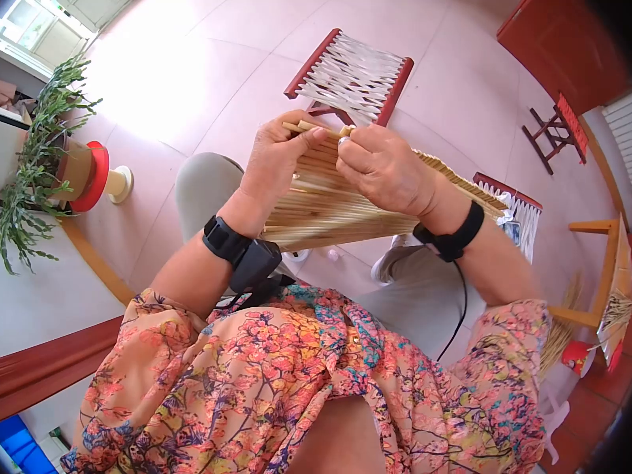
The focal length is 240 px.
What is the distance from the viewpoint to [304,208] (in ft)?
1.335

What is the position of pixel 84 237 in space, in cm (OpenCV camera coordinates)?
(-113.8, 0.6, 79.0)

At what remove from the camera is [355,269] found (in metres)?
0.829

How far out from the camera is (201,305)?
0.859 feet

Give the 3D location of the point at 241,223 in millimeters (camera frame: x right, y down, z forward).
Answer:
(-81, -15, 255)

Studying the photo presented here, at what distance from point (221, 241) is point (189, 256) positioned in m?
0.045

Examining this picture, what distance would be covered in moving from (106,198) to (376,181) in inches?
45.91

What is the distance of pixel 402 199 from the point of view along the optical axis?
0.237 m

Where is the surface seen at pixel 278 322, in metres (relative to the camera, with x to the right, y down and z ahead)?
(-0.036, 0.084, 0.227)

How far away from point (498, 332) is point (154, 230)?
3.592 ft

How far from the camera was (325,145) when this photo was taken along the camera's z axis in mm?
264

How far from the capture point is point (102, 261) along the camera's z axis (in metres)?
0.779

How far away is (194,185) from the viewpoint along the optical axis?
37.6cm

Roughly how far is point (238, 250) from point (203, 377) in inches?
5.65

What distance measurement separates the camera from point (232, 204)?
25.6 cm

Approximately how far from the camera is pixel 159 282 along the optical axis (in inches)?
9.60

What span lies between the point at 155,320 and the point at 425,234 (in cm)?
33.9
